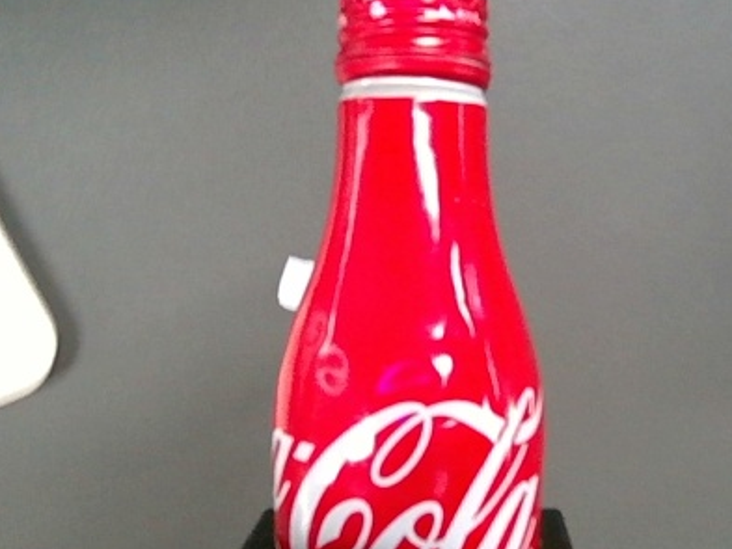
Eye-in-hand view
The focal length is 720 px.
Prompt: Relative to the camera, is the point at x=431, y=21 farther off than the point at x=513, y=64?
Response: no

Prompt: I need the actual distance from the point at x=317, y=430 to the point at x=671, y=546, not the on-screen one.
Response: around 47.5 centimetres

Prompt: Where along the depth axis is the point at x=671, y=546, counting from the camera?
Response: around 50.0 centimetres

